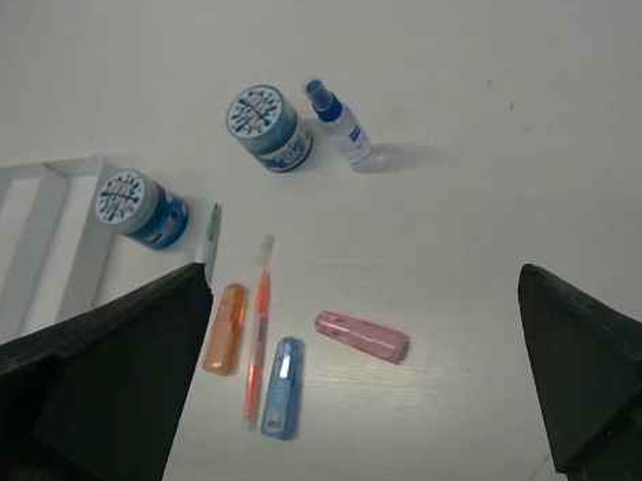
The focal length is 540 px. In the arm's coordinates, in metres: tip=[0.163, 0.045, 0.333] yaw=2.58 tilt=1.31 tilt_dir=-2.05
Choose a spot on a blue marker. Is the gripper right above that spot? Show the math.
Blue marker: at (283, 389)
Where the gripper would land: (499, 393)
Gap right in the picture ≈ -0.182 m
Gap up in the picture ≈ 0.006 m
Picture right, in the arm's axes = (cos(yaw), sin(yaw)) = (cos(2.58), sin(2.58)) = (-0.846, 0.533)
Picture up, in the arm's axes = (-sin(yaw), cos(yaw)) = (-0.533, -0.846)
Move = gap right · picture right + gap up · picture up = -0.182 · (-0.846, 0.533) + 0.006 · (-0.533, -0.846) = (0.151, -0.102) m
New position = tip + move = (0.163, 0.045) + (0.151, -0.102) = (0.314, -0.057) m
Length of the move = √(0.151² + (-0.102)²) = 0.182 m
Lined up (within 0.02 m)? 0.182 ≥ 0.02, so no
